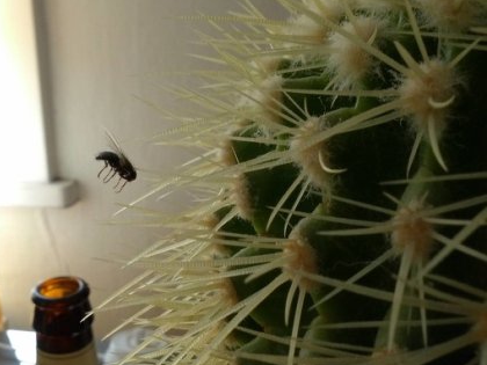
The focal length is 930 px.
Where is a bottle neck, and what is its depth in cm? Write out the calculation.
Position in the image: (64, 342)
Edge pixels: (37, 344), (92, 338)
Size in the image = sqrt((92 - 37)**2 + (344 - 338)**2) = 55 px
Real size ~ 2.9 cm
Depth = focal length * real size / size in the image = 930 * 2.9 / 55 = 49.0 cm
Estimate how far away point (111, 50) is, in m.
0.724
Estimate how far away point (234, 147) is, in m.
0.337
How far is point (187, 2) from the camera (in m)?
0.694
